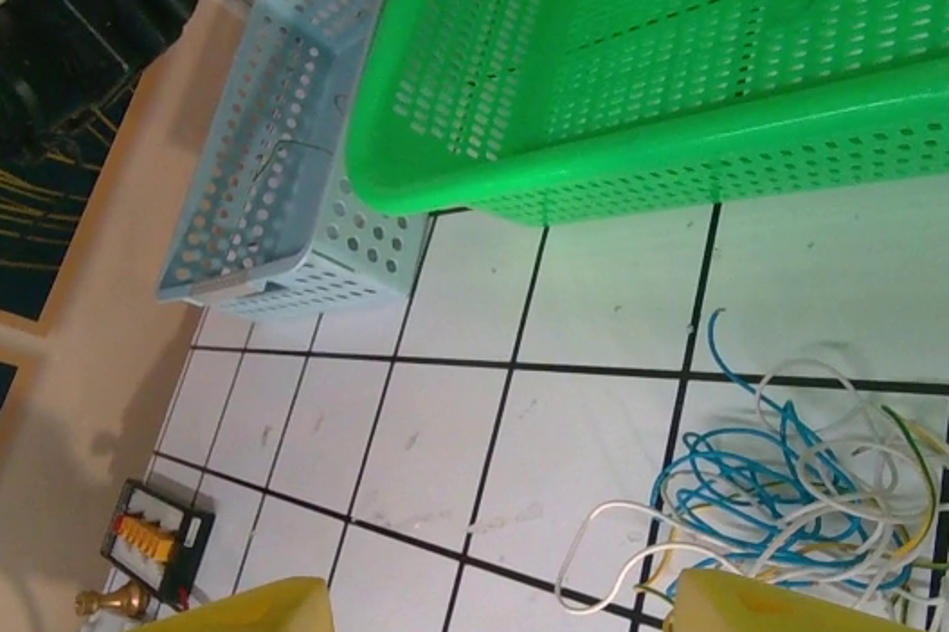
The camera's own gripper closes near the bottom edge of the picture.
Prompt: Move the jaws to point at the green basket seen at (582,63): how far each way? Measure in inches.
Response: Right 2.1 inches; up 1.5 inches.

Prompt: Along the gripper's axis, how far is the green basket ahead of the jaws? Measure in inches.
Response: 14.5 inches.

